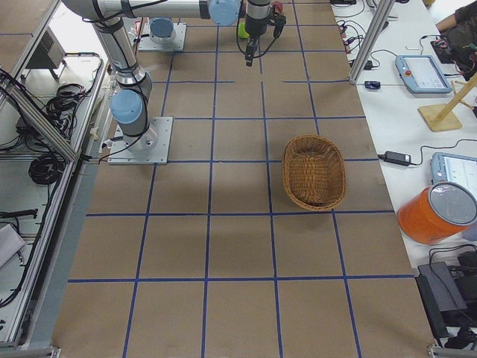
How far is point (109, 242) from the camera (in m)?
1.010
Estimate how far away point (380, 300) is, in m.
0.908
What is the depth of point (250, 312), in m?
0.893
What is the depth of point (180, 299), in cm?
91.6
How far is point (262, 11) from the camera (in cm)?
83.1
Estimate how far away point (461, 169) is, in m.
1.206
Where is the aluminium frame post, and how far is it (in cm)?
(380, 18), 110.8 cm
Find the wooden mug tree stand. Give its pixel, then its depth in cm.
(440, 118), 136.6 cm
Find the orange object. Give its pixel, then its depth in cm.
(439, 212), 92.0 cm
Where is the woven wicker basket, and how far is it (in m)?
(318, 159), 1.162 m
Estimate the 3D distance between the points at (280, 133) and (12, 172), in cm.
188.5
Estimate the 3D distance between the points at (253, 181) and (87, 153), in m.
1.626
